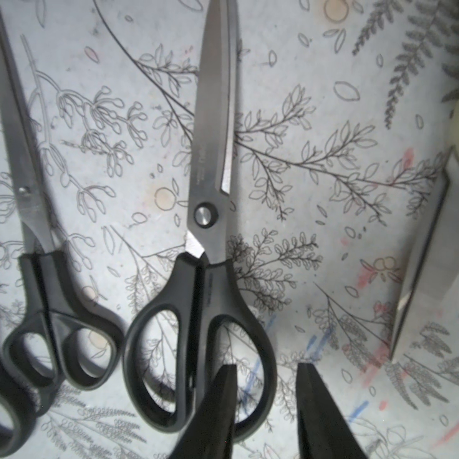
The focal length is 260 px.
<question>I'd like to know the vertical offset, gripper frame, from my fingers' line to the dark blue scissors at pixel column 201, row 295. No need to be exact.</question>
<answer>up 2 cm</answer>
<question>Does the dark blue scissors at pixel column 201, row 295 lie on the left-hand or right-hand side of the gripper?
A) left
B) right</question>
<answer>A</answer>
